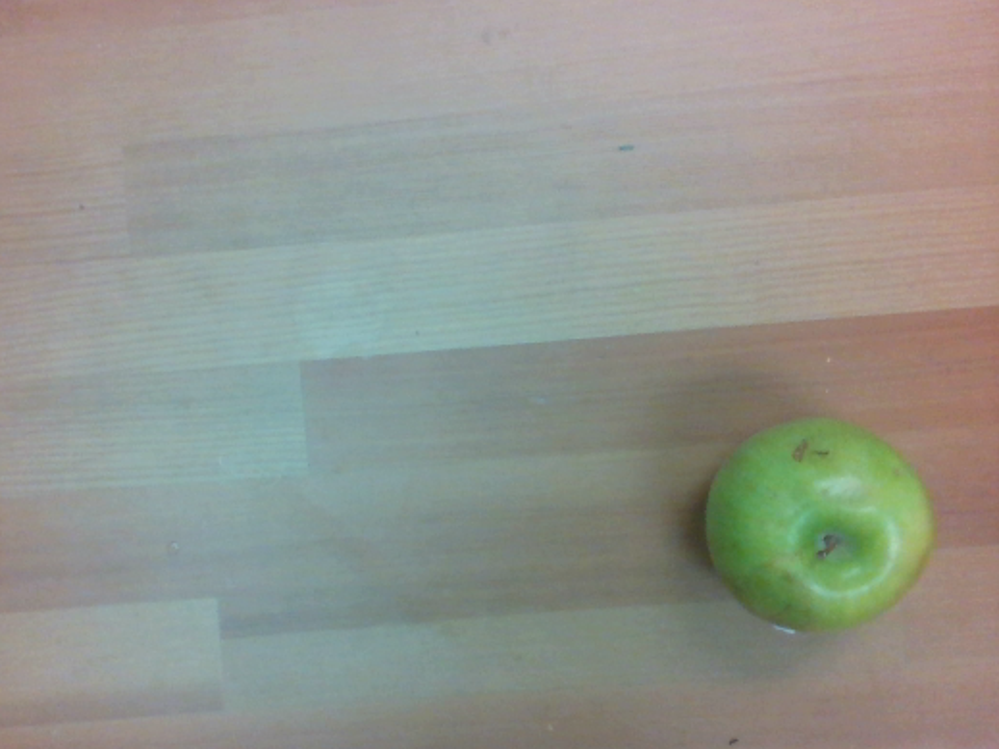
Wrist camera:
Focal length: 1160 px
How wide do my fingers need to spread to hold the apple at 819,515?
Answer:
6.5 cm
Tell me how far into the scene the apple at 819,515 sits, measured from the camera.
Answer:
35.6 cm
